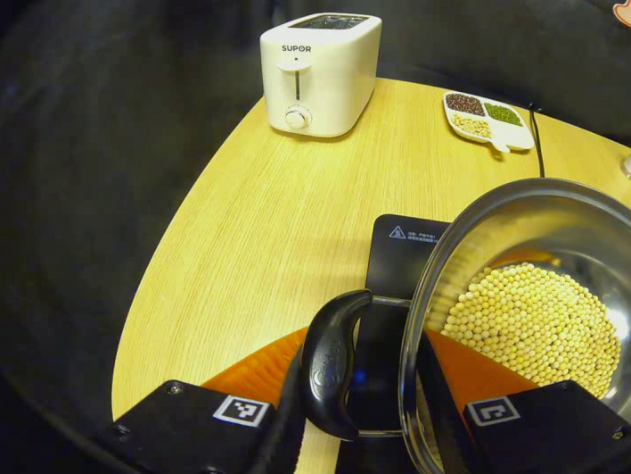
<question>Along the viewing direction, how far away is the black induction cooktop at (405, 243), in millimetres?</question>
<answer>It's about 222 millimetres away.</answer>
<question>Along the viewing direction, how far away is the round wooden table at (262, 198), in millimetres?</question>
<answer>It's about 324 millimetres away.</answer>
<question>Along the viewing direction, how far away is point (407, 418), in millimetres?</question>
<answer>It's about 86 millimetres away.</answer>
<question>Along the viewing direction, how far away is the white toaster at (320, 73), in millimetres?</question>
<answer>It's about 276 millimetres away.</answer>
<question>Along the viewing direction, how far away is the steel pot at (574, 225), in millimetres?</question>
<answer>It's about 146 millimetres away.</answer>
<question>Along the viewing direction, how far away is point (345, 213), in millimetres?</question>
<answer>It's about 304 millimetres away.</answer>
